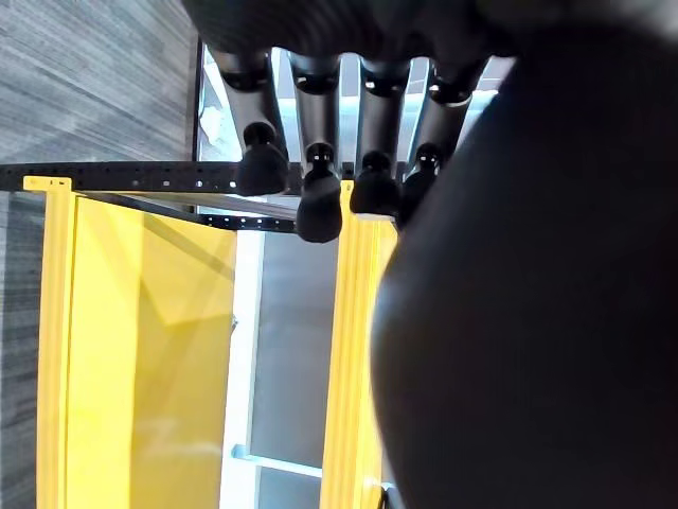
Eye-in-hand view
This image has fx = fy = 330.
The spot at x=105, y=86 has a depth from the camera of 29 in.
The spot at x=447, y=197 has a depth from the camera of 3 in.
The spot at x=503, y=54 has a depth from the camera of 3 in.
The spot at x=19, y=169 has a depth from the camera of 20 in.
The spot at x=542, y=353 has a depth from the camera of 2 in.
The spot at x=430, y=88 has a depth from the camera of 4 in.
